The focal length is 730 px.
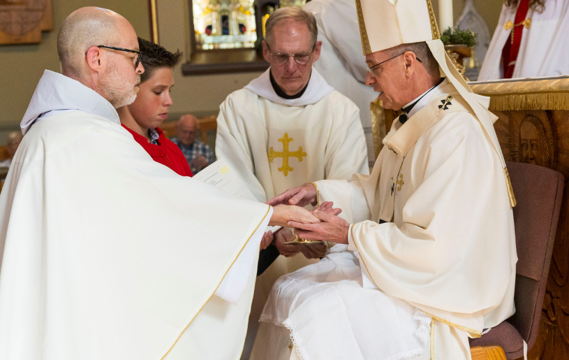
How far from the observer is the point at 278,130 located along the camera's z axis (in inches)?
138

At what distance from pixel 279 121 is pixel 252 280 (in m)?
1.30

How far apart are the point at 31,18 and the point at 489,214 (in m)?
6.80

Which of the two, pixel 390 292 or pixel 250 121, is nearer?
pixel 390 292

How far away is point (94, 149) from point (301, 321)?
2.65 ft

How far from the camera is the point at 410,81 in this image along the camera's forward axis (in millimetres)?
2436

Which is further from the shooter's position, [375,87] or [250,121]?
[250,121]

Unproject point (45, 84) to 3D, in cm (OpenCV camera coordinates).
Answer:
(-72, -29, 219)

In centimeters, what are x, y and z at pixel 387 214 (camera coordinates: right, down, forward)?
(37, 12, 263)

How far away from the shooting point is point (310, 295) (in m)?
2.30

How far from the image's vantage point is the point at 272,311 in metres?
2.48

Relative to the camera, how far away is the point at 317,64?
4570 millimetres

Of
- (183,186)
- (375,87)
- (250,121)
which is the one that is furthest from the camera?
(250,121)

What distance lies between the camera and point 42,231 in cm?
199

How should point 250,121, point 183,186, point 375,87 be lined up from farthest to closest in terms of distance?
point 250,121 → point 375,87 → point 183,186

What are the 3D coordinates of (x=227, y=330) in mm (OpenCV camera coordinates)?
(-180, 479, 2324)

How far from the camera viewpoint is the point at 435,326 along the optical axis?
2240 mm

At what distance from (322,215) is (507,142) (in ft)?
3.19

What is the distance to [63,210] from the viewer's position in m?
1.98

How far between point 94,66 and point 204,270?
0.72 m

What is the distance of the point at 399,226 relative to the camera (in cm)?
242

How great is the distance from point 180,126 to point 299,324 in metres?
4.71

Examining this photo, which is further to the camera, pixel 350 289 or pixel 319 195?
pixel 319 195
